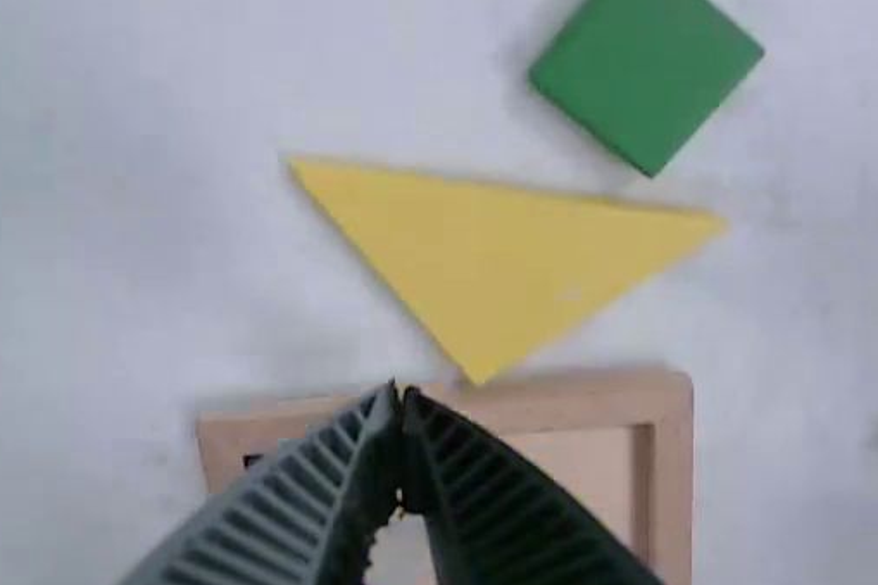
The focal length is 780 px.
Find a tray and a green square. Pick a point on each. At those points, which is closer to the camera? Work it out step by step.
Tray: at (671, 454), depth ≈ 18.6 cm
Green square: at (647, 57), depth ≈ 15.6 cm
Compare the depths: 15.6 < 18.6
Closer to the camera: green square
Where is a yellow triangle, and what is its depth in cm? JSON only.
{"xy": [497, 259], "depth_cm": 16.8}
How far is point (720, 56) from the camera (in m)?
0.16
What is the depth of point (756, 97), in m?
0.16
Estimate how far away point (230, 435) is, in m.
0.19
